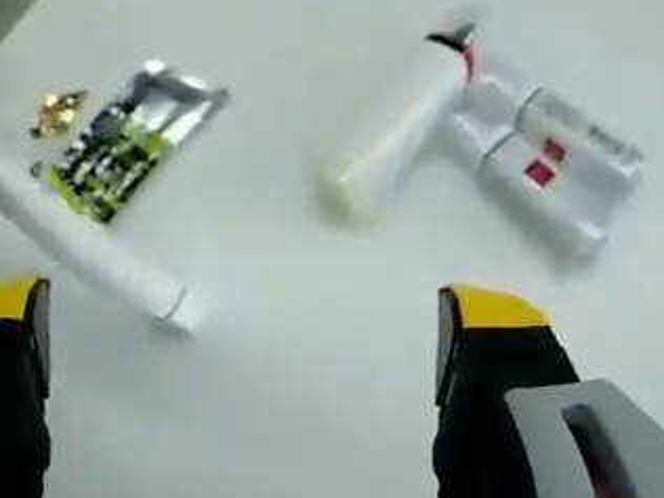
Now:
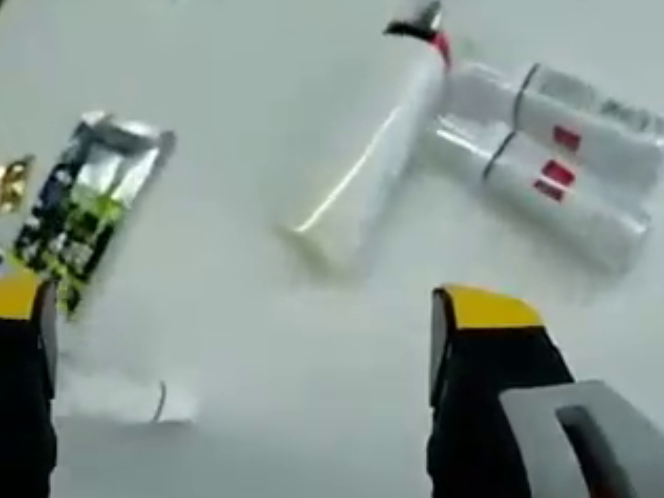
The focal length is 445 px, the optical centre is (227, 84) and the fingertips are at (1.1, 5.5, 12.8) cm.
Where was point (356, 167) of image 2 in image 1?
[383, 133]
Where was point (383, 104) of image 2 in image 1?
[413, 95]
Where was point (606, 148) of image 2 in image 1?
[583, 163]
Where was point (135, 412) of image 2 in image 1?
[154, 306]
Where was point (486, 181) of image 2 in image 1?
[483, 168]
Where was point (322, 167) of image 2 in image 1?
[355, 136]
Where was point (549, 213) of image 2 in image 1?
[529, 201]
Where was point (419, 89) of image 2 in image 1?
[444, 89]
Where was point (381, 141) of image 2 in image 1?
[406, 118]
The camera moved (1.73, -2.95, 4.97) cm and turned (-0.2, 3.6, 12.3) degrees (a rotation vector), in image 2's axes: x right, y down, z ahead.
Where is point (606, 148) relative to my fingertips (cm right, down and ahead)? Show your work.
Same point in image 1: (583, 163)
Lens distortion: too large to triangulate
Depth by eye ≈ 13.9 cm
Right of the camera ≈ 16.3 cm
Down from the camera ≈ 2.7 cm
Offset = (right, down, depth) − fingertips = (16.3, 2.7, 13.9) − (1.1, 5.5, 12.8) = (15.2, -2.8, 1.1) cm
If I closed now, would that point be between the fingertips? no
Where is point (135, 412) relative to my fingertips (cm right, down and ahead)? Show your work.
Same point in image 1: (154, 306)
Lens distortion: too large to triangulate
Depth by eye ≈ 15.9 cm
Right of the camera ≈ -4.2 cm
Down from the camera ≈ 15.0 cm
Offset = (right, down, depth) − fingertips = (-4.2, 15.0, 15.9) − (1.1, 5.5, 12.8) = (-5.3, 9.5, 3.1) cm
If I closed now, would that point be between the fingertips? no
